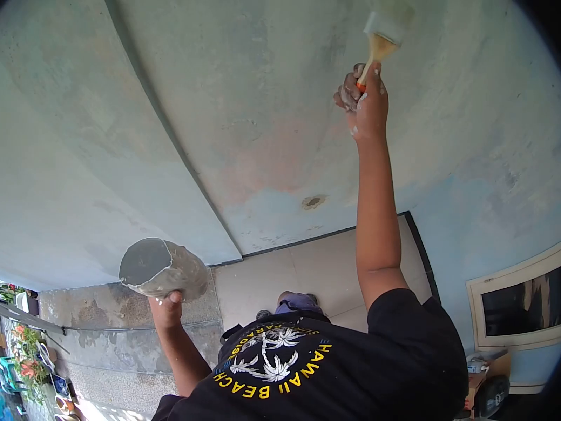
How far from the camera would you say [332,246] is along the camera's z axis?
1.658 meters

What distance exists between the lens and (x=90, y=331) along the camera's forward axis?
3.561ft

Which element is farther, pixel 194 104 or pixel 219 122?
pixel 219 122

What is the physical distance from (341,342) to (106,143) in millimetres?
564

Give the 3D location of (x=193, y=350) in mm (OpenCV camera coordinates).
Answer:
(-167, 281, 338)

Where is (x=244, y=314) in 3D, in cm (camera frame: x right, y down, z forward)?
(-23.4, 71.7, 135.0)

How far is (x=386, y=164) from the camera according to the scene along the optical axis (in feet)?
1.023

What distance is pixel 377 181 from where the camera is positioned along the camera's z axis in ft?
1.060

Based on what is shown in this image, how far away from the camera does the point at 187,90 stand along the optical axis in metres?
0.337

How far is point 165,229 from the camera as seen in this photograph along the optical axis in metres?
0.774

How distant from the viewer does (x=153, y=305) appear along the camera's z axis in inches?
11.14

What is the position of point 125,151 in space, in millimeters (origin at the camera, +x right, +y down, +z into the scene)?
(-341, -135, 376)

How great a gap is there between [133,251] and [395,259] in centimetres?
42.7

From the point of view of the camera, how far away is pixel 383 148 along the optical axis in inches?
11.85

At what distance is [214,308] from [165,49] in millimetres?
1495

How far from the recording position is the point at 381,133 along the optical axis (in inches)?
11.35

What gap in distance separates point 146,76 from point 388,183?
0.458 m

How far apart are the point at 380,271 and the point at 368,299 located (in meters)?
0.055

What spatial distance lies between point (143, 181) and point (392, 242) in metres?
0.596
